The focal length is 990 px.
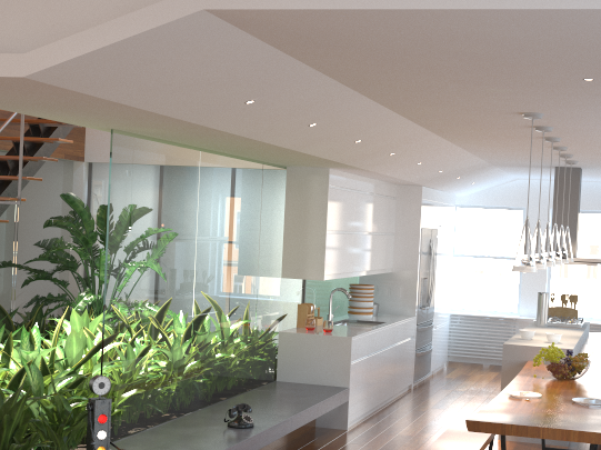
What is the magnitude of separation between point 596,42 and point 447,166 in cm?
597

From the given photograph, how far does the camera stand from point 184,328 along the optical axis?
23.0 feet

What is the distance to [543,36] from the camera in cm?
372

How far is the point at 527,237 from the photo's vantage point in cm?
603

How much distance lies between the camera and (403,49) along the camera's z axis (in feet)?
13.8

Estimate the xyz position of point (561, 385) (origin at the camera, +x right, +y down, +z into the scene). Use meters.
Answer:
(1.87, 1.15, 6.90)

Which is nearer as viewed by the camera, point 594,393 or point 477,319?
point 594,393

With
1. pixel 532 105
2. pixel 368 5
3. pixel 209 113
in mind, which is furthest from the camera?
pixel 532 105

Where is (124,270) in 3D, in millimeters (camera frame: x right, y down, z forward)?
(-1068, 282, 6187)

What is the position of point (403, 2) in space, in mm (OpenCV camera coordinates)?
(361, -775, 3447)

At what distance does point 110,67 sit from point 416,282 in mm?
7201

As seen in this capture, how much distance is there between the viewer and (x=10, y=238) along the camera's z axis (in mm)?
9189

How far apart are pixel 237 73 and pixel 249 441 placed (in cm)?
272

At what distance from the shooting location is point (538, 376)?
24.0 ft

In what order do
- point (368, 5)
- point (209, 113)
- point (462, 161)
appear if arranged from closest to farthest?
point (368, 5)
point (209, 113)
point (462, 161)

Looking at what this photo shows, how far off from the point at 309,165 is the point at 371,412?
2.57 meters

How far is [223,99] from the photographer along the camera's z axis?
16.5ft

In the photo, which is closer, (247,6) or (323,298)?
(247,6)

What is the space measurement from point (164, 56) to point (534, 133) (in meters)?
3.84

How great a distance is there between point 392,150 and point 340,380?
2084 mm

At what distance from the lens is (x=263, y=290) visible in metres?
8.38

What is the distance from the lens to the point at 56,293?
9894 millimetres

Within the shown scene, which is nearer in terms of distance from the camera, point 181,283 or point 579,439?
point 579,439
